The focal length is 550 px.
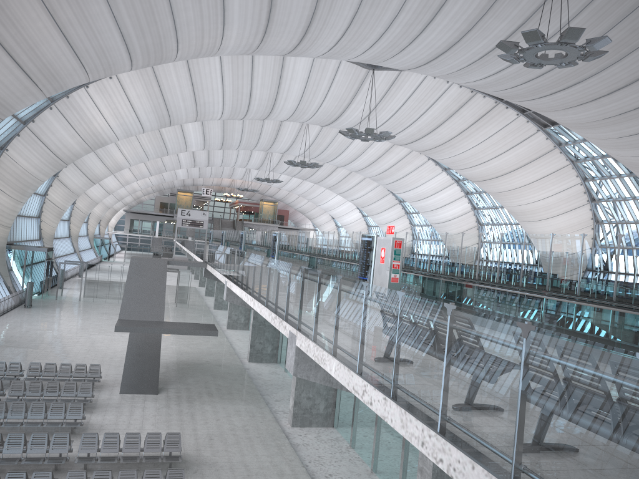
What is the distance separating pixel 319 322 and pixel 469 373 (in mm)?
3979

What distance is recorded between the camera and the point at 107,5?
68.9 ft

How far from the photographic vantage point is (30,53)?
70.4 ft

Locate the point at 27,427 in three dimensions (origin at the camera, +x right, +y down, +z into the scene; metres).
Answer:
(-8.92, 5.76, 16.93)

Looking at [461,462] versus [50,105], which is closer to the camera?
[461,462]

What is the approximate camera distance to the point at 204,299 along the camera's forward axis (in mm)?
55540

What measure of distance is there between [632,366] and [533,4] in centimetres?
2584

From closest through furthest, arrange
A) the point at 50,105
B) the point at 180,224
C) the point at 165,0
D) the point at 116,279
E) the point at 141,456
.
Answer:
the point at 141,456 → the point at 165,0 → the point at 180,224 → the point at 50,105 → the point at 116,279

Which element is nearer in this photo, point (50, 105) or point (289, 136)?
point (50, 105)

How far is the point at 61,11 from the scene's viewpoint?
805 inches

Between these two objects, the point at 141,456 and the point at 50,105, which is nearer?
the point at 141,456

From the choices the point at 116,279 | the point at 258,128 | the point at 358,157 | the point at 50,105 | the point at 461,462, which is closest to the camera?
the point at 461,462

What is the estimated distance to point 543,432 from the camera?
3.32 metres

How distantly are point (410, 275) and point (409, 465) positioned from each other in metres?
5.08

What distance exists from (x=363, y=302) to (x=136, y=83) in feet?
115

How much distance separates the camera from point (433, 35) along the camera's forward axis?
26.9 meters

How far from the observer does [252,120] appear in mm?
57132

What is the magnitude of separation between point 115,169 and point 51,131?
22016mm

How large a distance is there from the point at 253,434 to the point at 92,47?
16634mm

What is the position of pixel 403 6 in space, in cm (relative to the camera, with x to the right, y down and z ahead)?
(374, -1040, 2469)

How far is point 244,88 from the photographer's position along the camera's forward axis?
40169 mm

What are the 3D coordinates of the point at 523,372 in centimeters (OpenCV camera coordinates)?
(131, 85, 355)

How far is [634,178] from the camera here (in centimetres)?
4235
